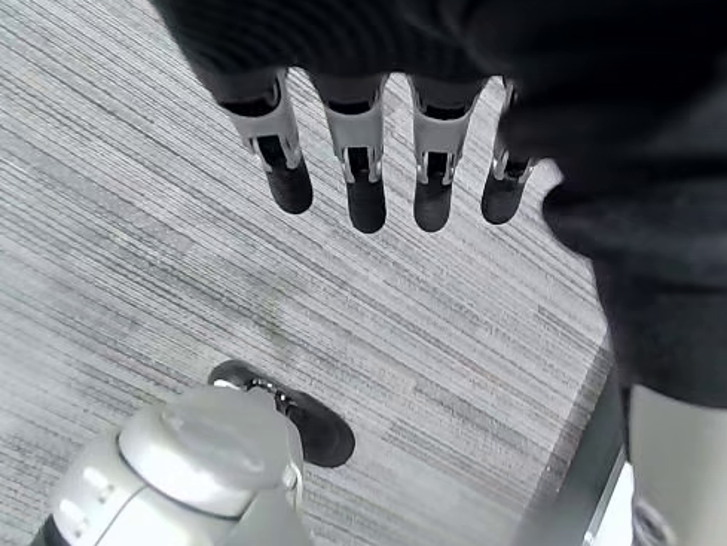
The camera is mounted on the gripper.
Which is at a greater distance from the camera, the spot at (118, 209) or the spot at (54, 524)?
The spot at (118, 209).
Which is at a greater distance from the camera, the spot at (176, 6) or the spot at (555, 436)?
The spot at (555, 436).
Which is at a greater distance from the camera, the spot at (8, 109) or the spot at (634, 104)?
The spot at (8, 109).
